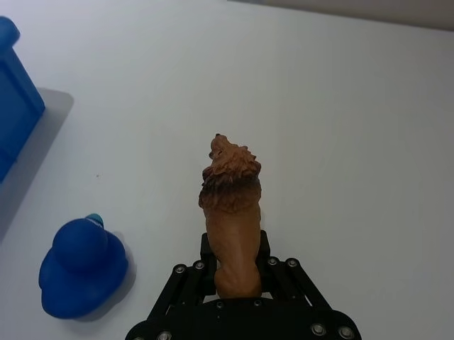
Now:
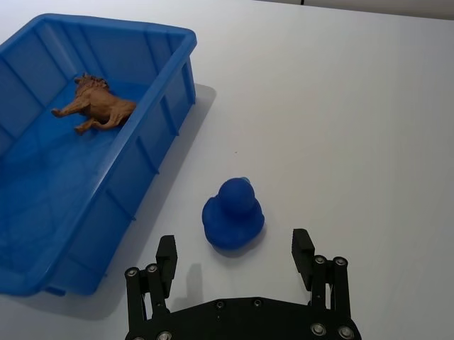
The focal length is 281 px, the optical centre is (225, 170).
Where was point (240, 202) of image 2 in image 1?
[82, 254]
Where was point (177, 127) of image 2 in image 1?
[14, 152]
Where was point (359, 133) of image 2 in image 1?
[242, 136]
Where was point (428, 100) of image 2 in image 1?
[307, 95]
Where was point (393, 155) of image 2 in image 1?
[278, 158]
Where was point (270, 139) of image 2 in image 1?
[142, 154]
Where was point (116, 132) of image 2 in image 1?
out of view
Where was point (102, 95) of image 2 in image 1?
out of view
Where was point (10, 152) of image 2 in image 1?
out of view
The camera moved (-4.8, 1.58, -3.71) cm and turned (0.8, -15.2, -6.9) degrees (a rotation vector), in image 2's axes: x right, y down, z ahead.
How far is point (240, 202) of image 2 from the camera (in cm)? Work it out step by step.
Match in image 1: (82, 254)
Lens distortion: small
Corrected for the turn = (82, 254) rotated by (-0.8, 15.2, 6.9) degrees = (158, 238)
Disparity in x = 158 − 240 = -82 px
Pixels from centre = 158 − 225 = -67 px
Depth = (focal length × move right − pixels from centre × move ahead) / disparity = (281 × (-4.8) − (-67) × (-3.71)) / (-82) = (-1348.8 − 248.57) / (-82) = -1597.37 / (-82) = 19.5 cm
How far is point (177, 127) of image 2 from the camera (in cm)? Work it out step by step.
Match in image 1: (14, 152)
Lens distortion: small
Corrected for the turn = (14, 152) rotated by (-0.8, 15.2, 6.9) degrees = (116, 141)
Disparity in x = 116 − 177 = -61 px
Pixels from centre = 116 − 225 = -109 px
Depth = (focal length × move right − pixels from centre × move ahead) / disparity = (281 × (-4.8) − (-109) × (-3.71)) / (-61) = (-1348.8 − 404.39) / (-61) = -1753.19 / (-61) = 28.7 cm
